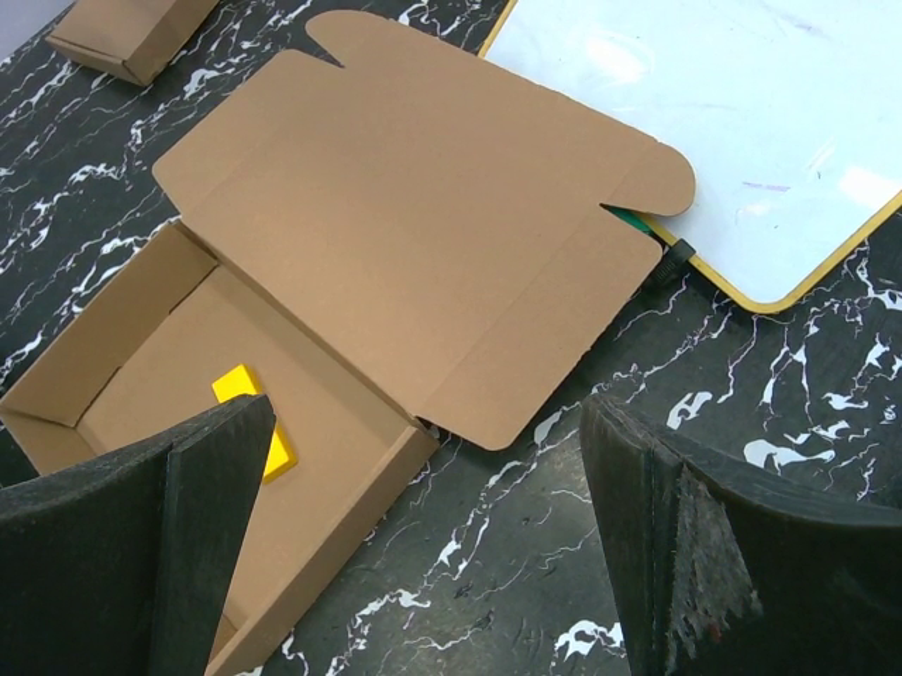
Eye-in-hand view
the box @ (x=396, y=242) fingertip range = 24.1 cm
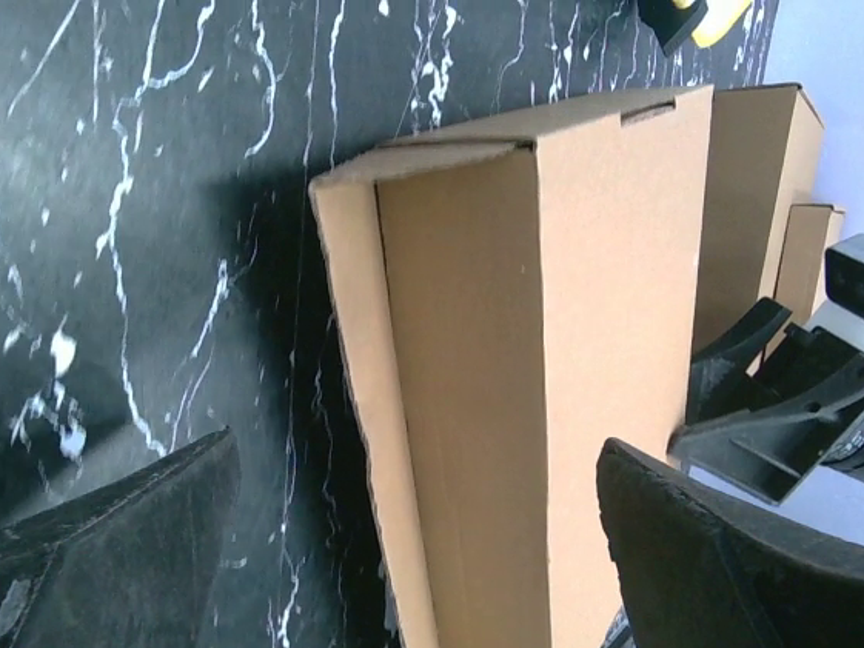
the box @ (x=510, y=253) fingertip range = 7.1 cm
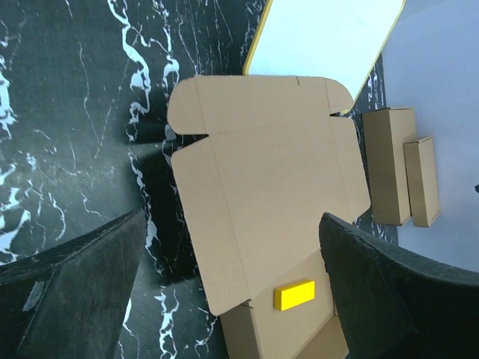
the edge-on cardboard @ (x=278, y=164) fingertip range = 23.0 cm
